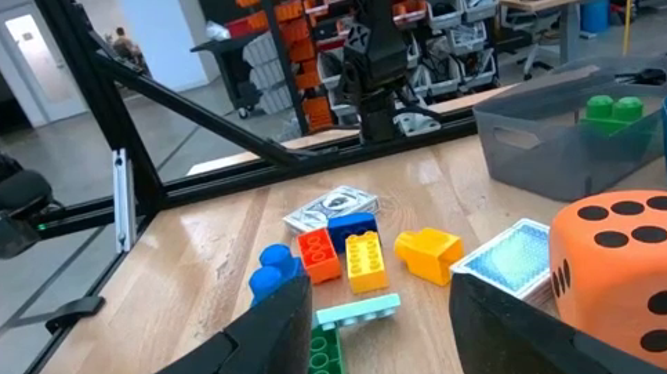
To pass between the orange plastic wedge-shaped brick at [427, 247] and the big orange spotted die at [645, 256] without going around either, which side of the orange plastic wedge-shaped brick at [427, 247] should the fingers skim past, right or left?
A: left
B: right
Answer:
B
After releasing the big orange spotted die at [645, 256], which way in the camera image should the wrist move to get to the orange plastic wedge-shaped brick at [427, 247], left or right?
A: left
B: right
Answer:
A
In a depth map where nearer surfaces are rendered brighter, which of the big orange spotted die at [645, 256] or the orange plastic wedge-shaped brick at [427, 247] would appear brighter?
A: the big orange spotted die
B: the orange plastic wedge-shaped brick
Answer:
A
